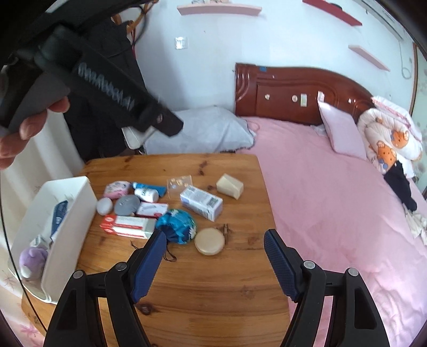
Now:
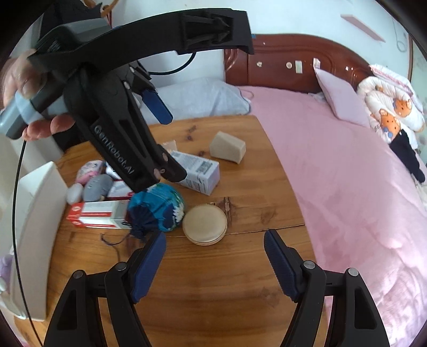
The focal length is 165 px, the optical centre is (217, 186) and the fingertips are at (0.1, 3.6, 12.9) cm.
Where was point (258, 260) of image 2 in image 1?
[243, 268]
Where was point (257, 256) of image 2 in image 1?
[243, 266]
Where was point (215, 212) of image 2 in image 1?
[217, 233]
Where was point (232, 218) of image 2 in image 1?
[228, 238]
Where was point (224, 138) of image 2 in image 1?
[227, 180]
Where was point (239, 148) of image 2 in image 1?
[238, 188]
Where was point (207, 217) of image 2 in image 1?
[211, 236]
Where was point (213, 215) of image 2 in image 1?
[215, 235]
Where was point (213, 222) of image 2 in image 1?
[215, 240]
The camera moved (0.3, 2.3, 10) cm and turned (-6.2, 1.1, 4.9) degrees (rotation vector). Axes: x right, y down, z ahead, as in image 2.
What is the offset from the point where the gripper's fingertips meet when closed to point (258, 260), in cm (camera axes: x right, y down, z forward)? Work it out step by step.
Same point in image 1: (243, 268)
Lens distortion: too large to triangulate
Depth by eye ≈ 17.2 cm
Right of the camera ≈ 4.7 cm
Down from the camera ≈ 8.6 cm
Offset = (right, down, depth) - fingertips = (4.7, 8.6, 17.2) - (0.1, 3.6, 12.9) = (4.6, 5.0, 4.3) cm
Between the fingers? no
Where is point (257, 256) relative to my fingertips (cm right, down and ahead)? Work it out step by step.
Same point in image 1: (243, 266)
Lens distortion: too large to triangulate
Depth by eye ≈ 17.5 cm
Right of the camera ≈ 4.6 cm
Down from the camera ≈ 8.2 cm
Offset = (right, down, depth) - fingertips = (4.6, 8.2, 17.5) - (0.1, 3.6, 12.9) = (4.5, 4.6, 4.6) cm
Between the fingers? no
